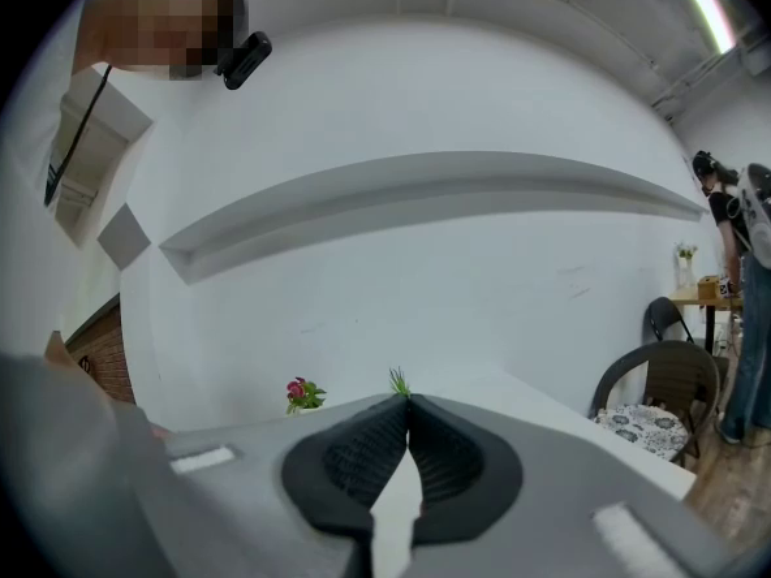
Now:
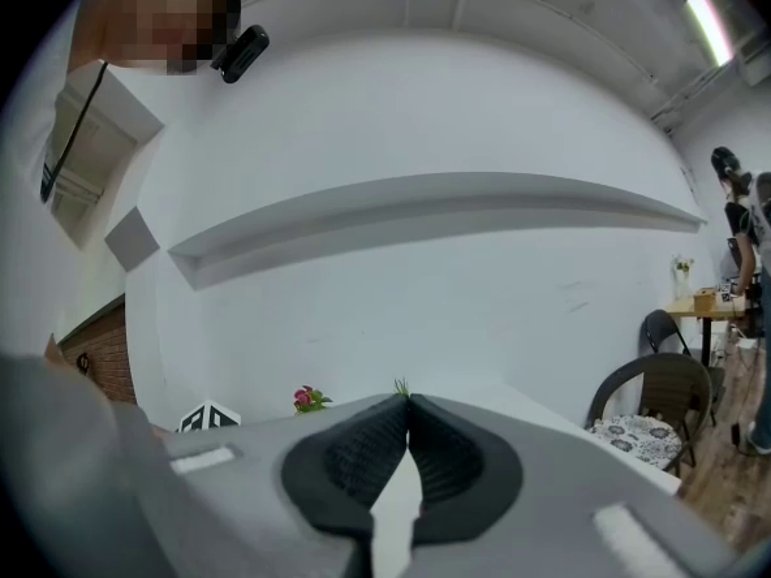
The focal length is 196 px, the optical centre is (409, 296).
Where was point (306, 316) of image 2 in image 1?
[299, 306]
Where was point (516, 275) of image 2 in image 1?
[516, 260]
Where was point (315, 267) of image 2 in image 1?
[307, 255]
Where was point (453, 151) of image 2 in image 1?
[448, 131]
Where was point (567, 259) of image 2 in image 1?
[568, 244]
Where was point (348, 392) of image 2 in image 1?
[343, 383]
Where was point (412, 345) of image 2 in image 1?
[408, 333]
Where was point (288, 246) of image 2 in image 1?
[279, 235]
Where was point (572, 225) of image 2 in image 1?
[573, 210]
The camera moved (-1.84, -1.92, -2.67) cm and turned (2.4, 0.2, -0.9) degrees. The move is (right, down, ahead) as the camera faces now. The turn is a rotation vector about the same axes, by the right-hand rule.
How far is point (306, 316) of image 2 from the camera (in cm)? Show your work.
In image 1: (299, 306)
Lens distortion: too large to triangulate
Estimated depth ≈ 63.8 cm
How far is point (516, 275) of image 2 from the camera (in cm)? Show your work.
In image 1: (516, 260)
Lens distortion: too large to triangulate
Estimated depth ≈ 71.1 cm
